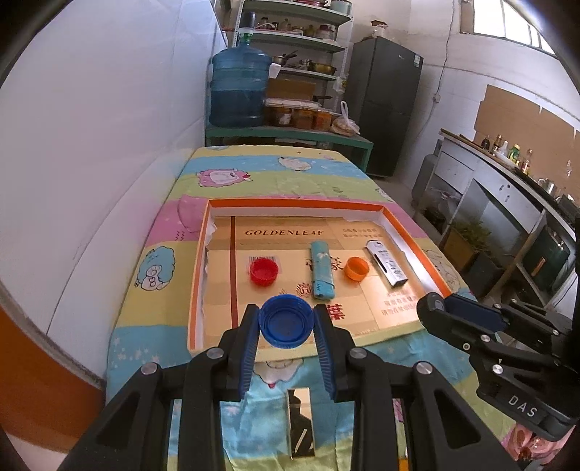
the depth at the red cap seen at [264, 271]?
24.9 centimetres
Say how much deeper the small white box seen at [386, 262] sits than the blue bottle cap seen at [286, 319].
15.4 centimetres
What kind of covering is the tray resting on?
It rests on a colourful patterned cloth with cartoon animals on it.
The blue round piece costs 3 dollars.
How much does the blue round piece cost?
3 dollars
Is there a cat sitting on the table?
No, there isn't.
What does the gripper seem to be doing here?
It seems to be picking up or moving a round blue object near the tray.
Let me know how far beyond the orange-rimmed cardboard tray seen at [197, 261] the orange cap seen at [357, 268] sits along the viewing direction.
5.2 centimetres
